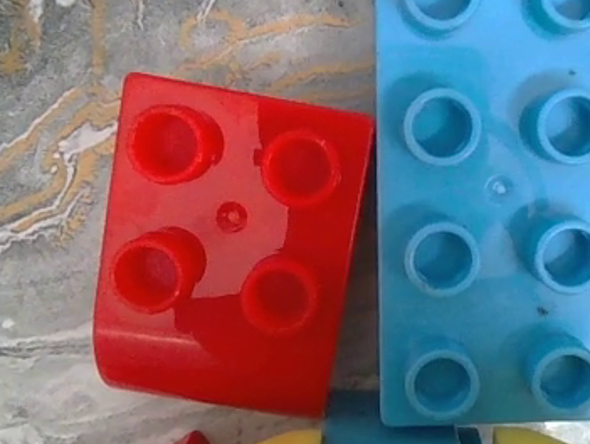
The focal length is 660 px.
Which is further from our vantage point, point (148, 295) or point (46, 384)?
point (46, 384)

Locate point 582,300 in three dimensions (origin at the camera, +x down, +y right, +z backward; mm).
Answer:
(10, 38, -82)

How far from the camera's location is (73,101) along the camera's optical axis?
10.6 cm

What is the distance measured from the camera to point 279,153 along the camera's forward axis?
82 millimetres

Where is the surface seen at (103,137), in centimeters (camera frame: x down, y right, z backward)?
(-1.3, -2.9, -10.6)

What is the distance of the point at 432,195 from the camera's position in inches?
3.25

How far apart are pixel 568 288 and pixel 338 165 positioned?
3.3 centimetres

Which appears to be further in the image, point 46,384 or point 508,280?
point 46,384

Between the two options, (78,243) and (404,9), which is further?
(78,243)

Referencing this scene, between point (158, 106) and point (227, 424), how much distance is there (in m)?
0.055

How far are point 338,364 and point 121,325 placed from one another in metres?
0.036

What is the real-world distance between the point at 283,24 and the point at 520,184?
44 millimetres

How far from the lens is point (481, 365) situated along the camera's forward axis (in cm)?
8.4

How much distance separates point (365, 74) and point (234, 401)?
2.01 inches

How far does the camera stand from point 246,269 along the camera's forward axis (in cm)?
8.6

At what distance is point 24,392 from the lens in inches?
4.45

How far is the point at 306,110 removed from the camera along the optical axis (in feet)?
0.269

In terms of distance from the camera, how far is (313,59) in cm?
10.1

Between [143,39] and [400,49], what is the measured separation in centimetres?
4.2

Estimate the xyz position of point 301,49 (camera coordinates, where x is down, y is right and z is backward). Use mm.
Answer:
(-26, 1, -101)

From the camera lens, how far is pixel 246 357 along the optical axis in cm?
8.8
